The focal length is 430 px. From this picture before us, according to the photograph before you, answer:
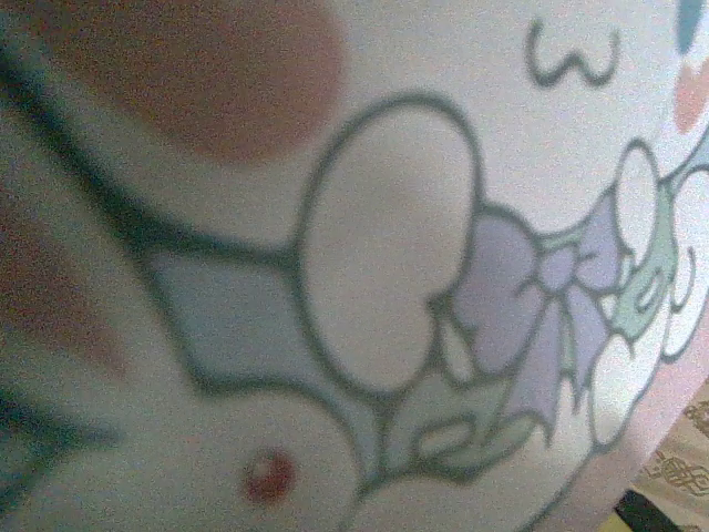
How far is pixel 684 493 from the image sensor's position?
47.9 cm

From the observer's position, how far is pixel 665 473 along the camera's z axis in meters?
0.494
